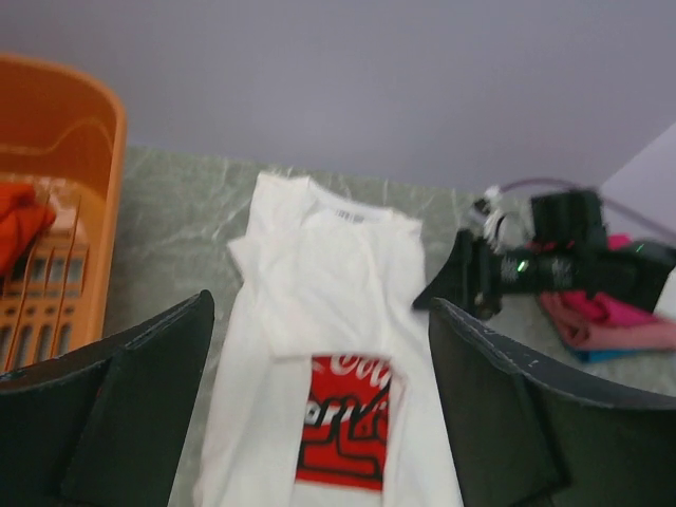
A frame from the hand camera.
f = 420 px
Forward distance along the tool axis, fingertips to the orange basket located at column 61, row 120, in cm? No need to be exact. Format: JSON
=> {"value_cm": 30}
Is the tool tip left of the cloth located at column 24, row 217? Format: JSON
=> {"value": false}
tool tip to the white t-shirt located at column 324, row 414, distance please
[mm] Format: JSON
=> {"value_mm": 344}
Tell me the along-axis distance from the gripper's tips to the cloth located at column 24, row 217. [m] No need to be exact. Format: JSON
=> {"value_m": 0.21}
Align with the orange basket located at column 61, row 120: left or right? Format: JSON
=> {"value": "left"}
